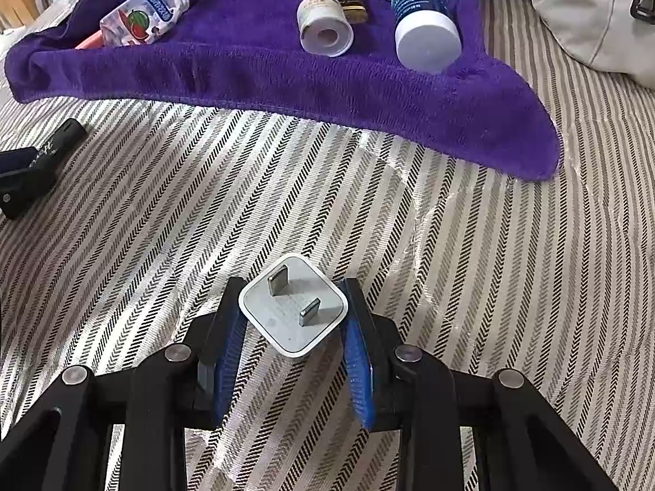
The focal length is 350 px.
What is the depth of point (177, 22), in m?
0.237
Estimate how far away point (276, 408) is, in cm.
10.9
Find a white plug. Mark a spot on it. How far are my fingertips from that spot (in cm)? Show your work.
Where the fingertips would meet: at (296, 294), depth ≈ 12.9 cm
White plug: at (293, 307), depth ≈ 9.6 cm
Forward = object depth − fingertip depth = 9.6 − 12.9 = -3.3 cm
Right of the fingertips ≈ -0.1 cm
Down from the fingertips ≈ -0.5 cm
Straight-line distance = √(forward² + right² + down²) = √((-3.3)² + (-0.1)² + (-0.5)²) = 3.3 cm
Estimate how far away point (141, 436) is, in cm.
4.8
